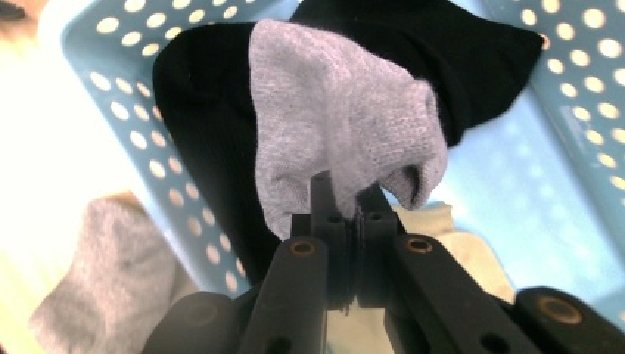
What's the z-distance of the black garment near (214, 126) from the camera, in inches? 6.9 inches
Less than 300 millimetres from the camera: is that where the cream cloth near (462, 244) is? yep
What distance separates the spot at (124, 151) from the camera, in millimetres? 125 millimetres
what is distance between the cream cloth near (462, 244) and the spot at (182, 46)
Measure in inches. 7.6 inches
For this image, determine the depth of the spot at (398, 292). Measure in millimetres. 73 millimetres
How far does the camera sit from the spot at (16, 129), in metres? 0.212 metres
